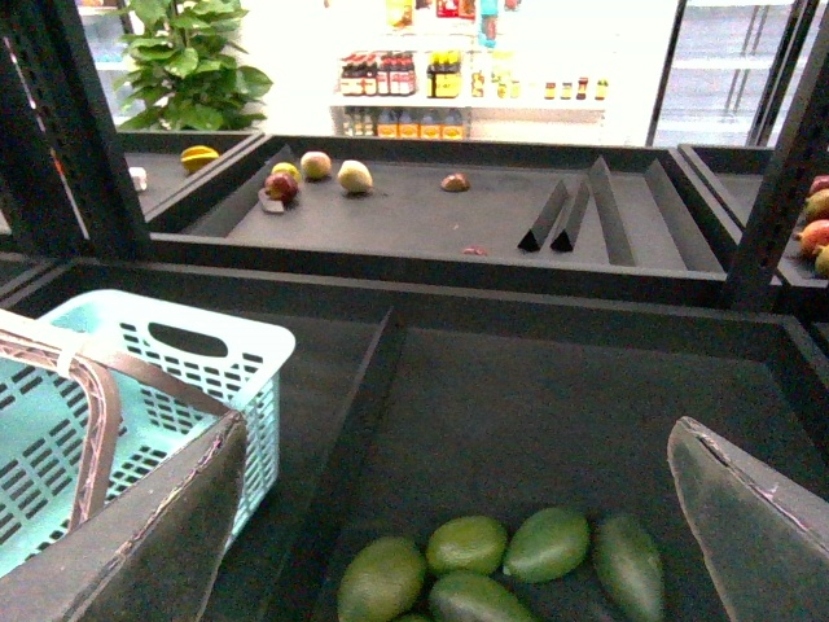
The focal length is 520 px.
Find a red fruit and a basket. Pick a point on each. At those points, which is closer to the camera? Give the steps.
Red fruit: at (280, 184), depth ≈ 126.8 cm
Basket: at (240, 355), depth ≈ 49.6 cm
Depths: 49.6 < 126.8
Answer: basket
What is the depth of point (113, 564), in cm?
6.3
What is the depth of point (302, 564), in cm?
45.9
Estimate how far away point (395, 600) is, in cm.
44.8
